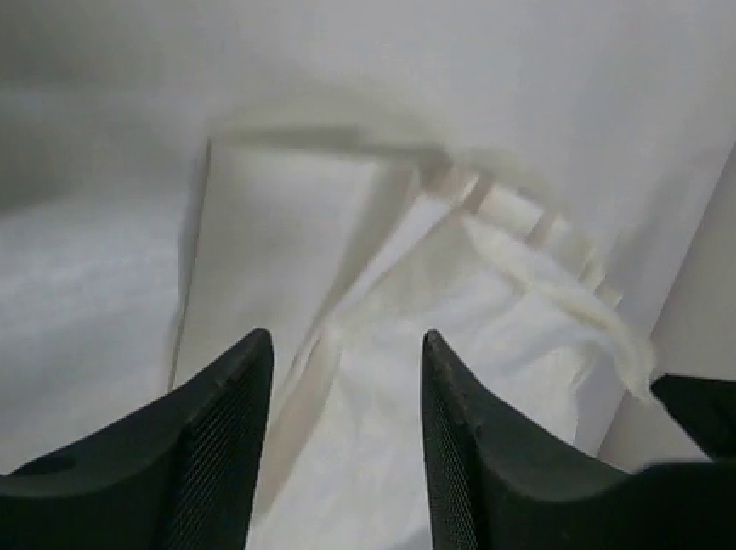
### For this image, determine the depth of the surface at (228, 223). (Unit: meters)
The camera is 0.19 meters from the surface at (228, 223).

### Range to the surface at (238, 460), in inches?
Roughly 4 inches from the viewpoint.

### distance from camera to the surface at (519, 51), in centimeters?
Somewhere near 28 centimeters.

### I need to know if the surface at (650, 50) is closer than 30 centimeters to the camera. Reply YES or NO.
NO

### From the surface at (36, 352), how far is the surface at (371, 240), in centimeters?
Estimated: 12 centimeters.

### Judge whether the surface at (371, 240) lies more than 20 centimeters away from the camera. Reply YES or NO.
YES

